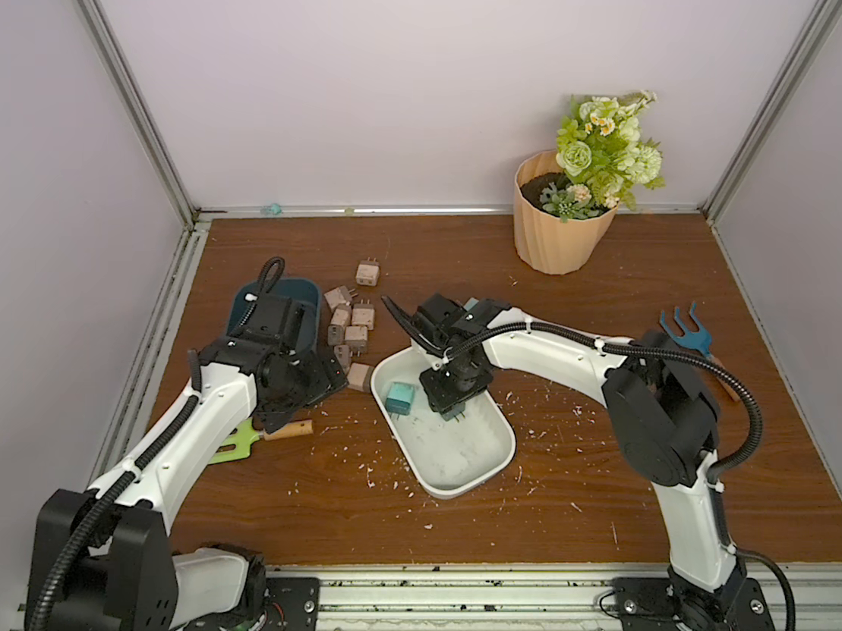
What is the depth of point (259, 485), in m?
0.866
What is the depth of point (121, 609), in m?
0.406
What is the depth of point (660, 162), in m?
0.945
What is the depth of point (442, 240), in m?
1.183
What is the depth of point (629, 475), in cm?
86.7
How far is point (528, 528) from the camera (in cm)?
81.3
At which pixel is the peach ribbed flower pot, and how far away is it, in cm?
(547, 242), 103.4 cm
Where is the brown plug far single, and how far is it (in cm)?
(367, 271), 110.8 cm
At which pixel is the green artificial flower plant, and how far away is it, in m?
(603, 158), 0.934 m
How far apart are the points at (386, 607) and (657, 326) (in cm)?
67.2
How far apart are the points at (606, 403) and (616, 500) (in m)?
0.407
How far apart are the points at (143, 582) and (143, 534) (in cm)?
3.7
